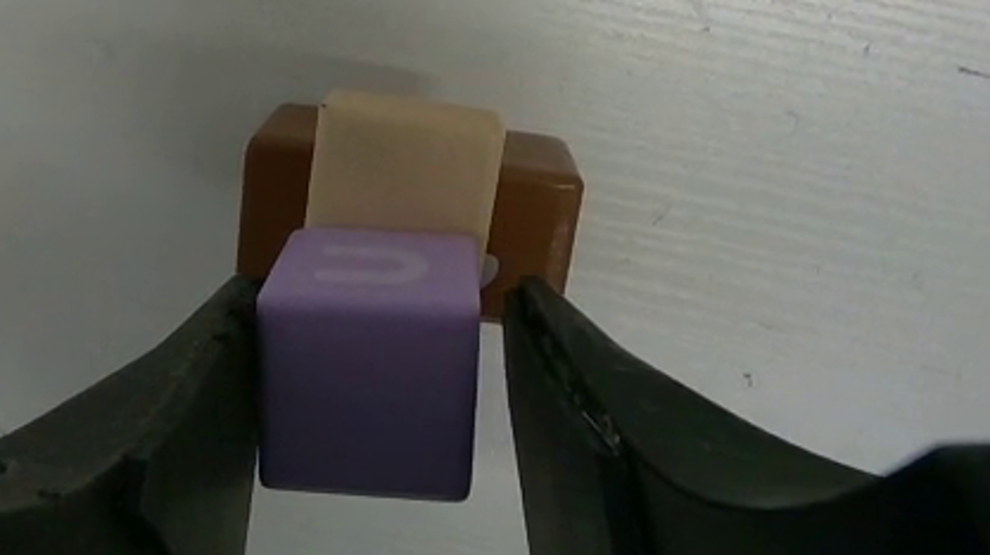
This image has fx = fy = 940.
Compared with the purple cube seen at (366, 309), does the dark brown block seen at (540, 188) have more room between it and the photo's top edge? no
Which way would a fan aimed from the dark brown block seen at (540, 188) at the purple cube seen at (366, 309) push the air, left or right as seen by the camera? left
